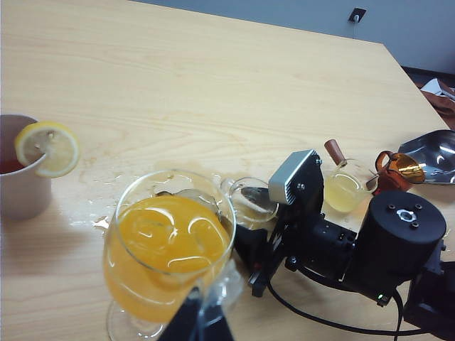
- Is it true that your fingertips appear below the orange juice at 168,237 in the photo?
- Yep.
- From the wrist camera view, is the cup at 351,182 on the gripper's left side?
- Nope.
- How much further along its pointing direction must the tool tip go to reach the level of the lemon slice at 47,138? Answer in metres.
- 0.206 metres.
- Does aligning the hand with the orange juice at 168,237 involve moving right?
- Nope.
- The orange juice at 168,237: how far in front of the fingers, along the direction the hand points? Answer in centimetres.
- 9.1 centimetres.
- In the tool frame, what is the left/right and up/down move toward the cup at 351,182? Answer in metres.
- Right by 0.181 metres / down by 0.168 metres.
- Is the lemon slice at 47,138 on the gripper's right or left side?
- Left.
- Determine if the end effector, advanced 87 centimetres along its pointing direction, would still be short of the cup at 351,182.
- Nope.
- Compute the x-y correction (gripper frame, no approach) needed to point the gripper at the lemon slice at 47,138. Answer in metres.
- Left by 0.161 metres / down by 0.037 metres.
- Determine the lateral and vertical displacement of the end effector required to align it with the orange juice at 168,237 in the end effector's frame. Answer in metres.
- Left by 0.032 metres / down by 0.054 metres.
